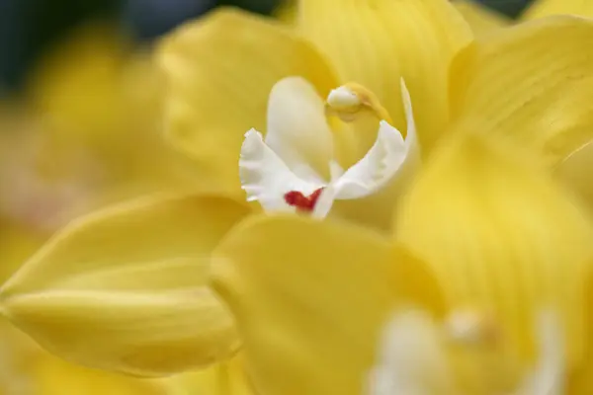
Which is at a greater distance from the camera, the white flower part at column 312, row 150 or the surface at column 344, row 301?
The white flower part at column 312, row 150.
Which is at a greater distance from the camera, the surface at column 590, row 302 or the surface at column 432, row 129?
The surface at column 432, row 129.
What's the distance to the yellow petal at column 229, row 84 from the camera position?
24.8 centimeters.
